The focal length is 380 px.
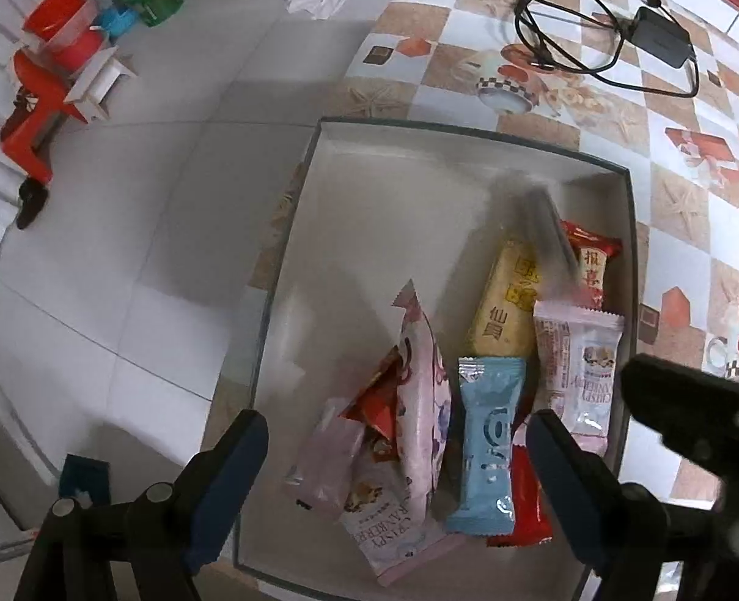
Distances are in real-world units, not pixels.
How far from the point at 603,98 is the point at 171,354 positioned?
3.173ft

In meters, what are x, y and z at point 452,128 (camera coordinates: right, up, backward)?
(0.051, 0.109, -0.216)

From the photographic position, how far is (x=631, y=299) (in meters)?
0.18

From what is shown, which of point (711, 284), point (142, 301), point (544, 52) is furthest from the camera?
point (142, 301)

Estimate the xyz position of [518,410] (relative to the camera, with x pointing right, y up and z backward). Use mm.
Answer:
(77, -57, -179)

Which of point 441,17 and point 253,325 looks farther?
point 441,17

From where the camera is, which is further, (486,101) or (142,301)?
(142,301)

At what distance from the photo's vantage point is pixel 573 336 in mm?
177

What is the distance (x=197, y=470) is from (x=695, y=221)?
343mm

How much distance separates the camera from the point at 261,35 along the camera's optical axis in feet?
3.52

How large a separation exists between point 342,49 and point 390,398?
1.18 meters

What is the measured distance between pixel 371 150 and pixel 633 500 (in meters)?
0.24

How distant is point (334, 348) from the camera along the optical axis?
0.22 metres

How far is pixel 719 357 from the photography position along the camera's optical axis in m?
0.19

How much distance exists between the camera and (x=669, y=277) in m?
0.21

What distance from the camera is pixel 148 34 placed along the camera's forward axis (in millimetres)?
1247

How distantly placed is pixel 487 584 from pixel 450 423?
0.383ft

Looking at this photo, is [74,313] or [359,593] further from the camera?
[74,313]

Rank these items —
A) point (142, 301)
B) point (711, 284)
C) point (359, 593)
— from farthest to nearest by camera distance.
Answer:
point (142, 301) → point (711, 284) → point (359, 593)

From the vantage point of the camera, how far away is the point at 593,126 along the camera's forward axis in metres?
0.24

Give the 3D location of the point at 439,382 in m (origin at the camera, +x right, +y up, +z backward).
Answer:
(0.032, -0.038, -0.171)

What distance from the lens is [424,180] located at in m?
0.24

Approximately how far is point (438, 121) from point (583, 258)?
0.471 feet
